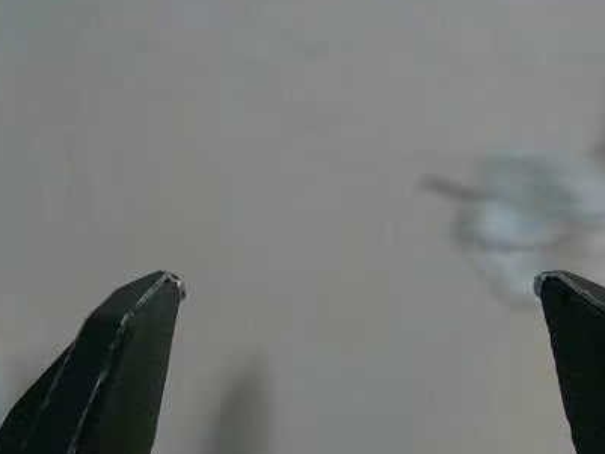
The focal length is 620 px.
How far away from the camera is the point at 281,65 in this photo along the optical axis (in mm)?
286

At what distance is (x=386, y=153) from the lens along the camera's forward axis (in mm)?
257

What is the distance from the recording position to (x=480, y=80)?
0.27 metres

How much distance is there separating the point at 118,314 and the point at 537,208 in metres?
0.19

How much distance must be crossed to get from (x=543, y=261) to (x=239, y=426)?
0.13m

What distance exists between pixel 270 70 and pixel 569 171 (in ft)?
0.46

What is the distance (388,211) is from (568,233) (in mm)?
70

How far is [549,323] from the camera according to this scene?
105 millimetres

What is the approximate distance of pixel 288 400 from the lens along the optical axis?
0.717 feet

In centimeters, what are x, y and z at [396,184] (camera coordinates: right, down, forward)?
(3.8, -1.7, 25.0)

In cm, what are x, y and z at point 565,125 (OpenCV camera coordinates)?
(11.2, -4.3, 25.5)

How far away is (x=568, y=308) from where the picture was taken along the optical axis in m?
0.10

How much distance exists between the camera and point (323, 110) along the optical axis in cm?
27.1

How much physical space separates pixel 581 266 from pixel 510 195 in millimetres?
38

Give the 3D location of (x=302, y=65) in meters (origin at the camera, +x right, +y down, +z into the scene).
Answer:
(0.000, -0.076, 0.284)

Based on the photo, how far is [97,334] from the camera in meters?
0.08

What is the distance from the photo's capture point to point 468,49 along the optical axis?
278 millimetres
